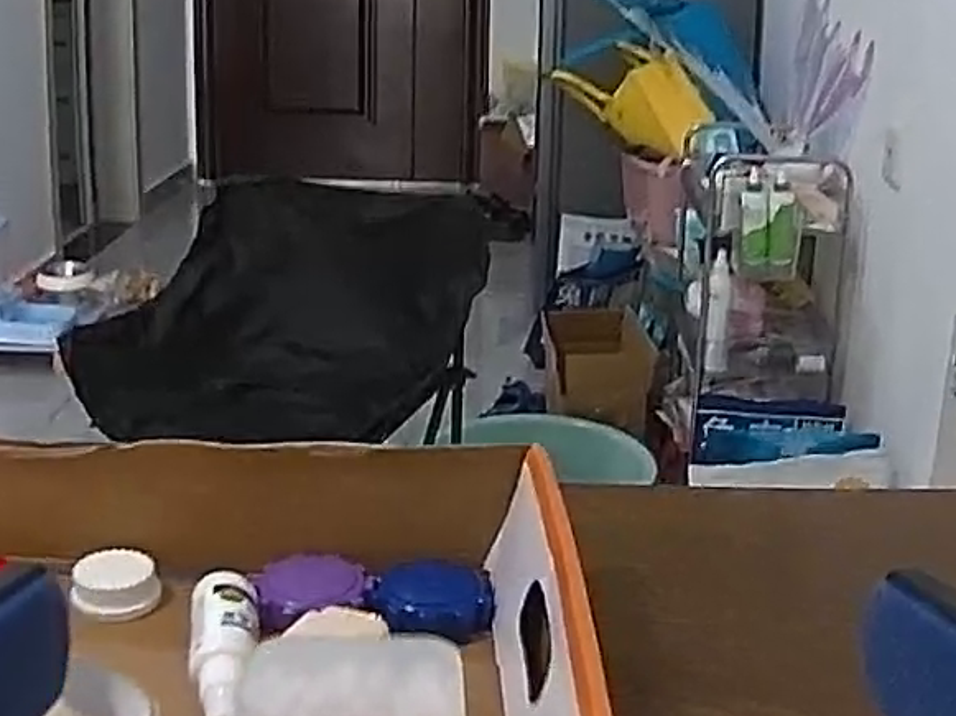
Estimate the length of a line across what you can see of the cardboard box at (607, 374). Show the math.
True size ≈ 20.3 cm
Edges: (548, 374), (655, 374)
Size in the image = 655 - 548 = 107 px
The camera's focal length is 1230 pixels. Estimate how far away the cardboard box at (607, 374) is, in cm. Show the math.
Distance from the camera = focal length × true size / size in the image = 1230 × 20.3 / 107 = 233.4 cm
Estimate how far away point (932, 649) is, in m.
0.118
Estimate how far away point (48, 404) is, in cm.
265.0
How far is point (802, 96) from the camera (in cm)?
244.2
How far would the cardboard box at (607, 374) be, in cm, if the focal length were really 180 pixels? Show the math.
Distance from the camera = focal length × true size / size in the image = 180 × 20.3 / 107 = 34.1 cm
